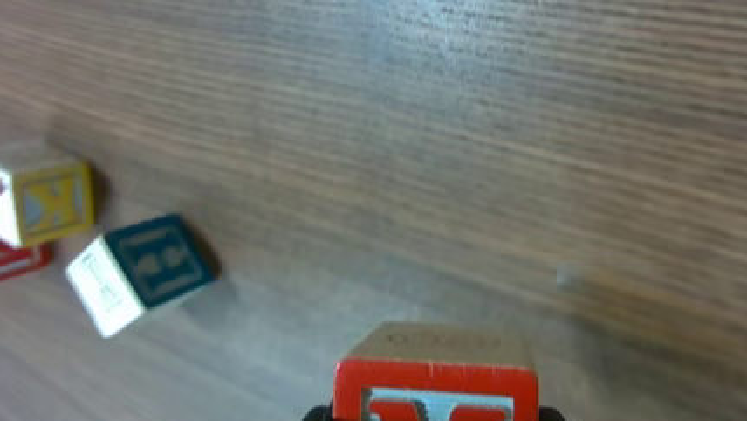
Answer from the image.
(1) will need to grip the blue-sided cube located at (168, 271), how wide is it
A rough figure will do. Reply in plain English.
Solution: The real width of the blue-sided cube located at (168, 271) is roughly 3 centimetres.
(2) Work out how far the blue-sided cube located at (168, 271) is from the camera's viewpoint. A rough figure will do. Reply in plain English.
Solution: The camera sees the blue-sided cube located at (168, 271) at a depth of 20 centimetres.
